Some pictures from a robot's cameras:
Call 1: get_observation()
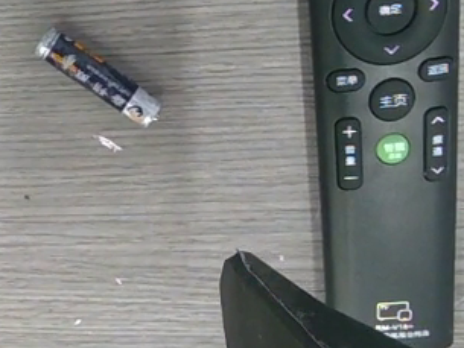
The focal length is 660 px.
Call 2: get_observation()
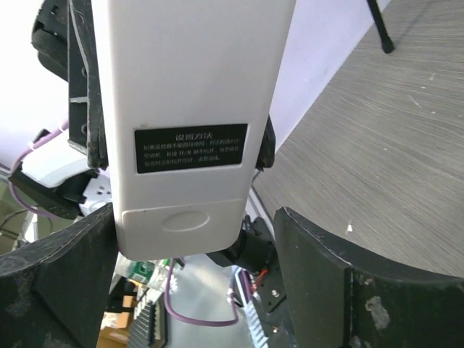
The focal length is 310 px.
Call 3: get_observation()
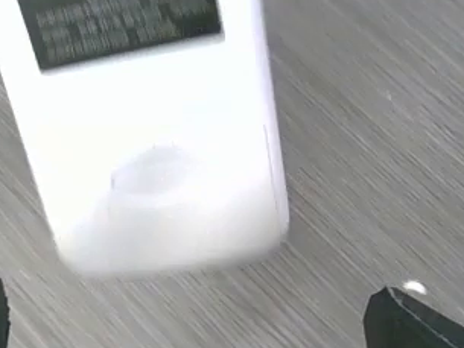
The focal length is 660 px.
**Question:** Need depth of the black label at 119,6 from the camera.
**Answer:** 124 mm.

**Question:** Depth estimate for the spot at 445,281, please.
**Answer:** I'd say 325 mm.

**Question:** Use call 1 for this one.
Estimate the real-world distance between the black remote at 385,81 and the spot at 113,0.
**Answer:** Estimated: 82 mm.

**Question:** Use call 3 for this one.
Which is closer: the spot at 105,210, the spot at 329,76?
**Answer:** Going with the spot at 105,210.

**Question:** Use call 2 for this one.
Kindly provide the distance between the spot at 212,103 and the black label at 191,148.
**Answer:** 16 mm or so.

